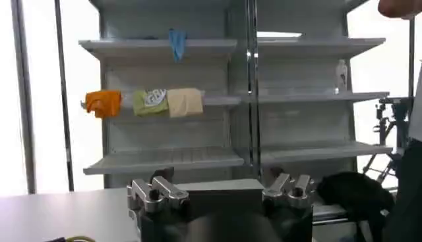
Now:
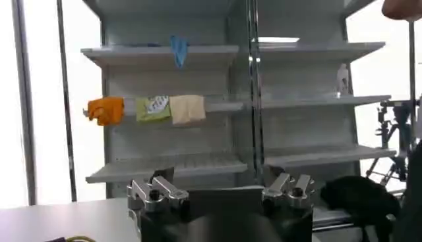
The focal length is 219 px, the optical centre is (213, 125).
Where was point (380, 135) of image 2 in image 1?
[378, 131]
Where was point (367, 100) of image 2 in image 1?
[366, 97]
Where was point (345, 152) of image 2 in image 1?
[342, 149]
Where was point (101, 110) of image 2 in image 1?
[99, 102]
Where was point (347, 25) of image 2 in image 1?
[348, 20]
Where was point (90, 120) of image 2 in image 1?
[88, 112]
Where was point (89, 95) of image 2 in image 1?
[87, 88]
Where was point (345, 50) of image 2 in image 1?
[345, 45]
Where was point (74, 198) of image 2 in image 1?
[71, 187]
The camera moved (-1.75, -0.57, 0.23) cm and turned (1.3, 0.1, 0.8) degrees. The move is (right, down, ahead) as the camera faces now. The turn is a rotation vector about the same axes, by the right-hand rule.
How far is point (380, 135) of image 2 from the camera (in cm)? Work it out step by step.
Same point in image 1: (378, 131)
Lens distortion: small
Without the rotation = (378, 131) rotated by (-1.3, -0.1, -0.8) degrees = (378, 134)
Disparity in x = 378 - 380 = -2 px, too small to triangulate
Estimated depth ≈ 160.3 cm
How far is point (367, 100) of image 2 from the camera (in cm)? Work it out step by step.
Same point in image 1: (366, 97)
Lens distortion: small
Without the rotation = (366, 97) rotated by (-1.3, -0.1, -0.8) degrees = (365, 100)
Disparity in x = 365 - 367 = -2 px, too small to triangulate
Estimated depth ≈ 140.6 cm
